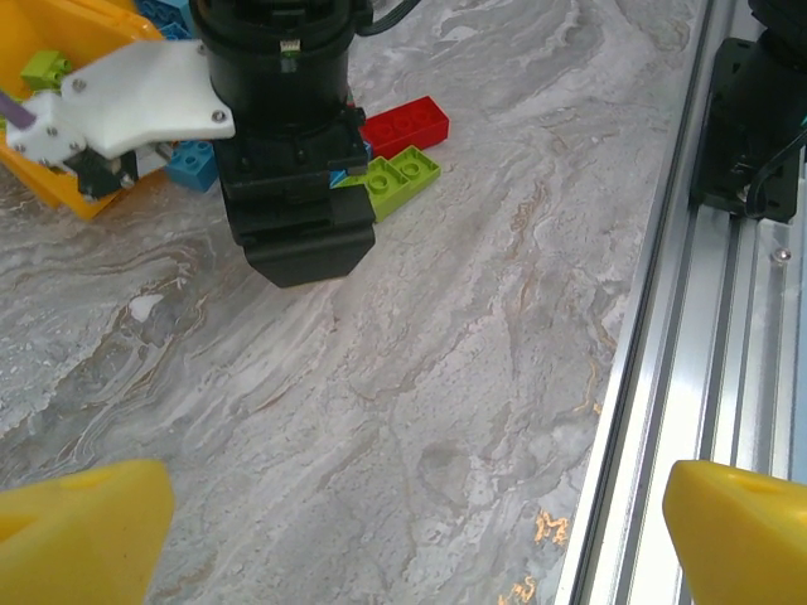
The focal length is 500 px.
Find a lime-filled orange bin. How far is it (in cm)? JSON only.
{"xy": [85, 30], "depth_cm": 35.5}
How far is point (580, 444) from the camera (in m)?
0.280
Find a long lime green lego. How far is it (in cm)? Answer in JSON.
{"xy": [48, 66], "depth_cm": 38.6}
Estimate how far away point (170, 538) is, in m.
0.256
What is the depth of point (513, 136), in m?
0.396
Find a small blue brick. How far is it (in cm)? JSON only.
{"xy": [192, 169], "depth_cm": 35.3}
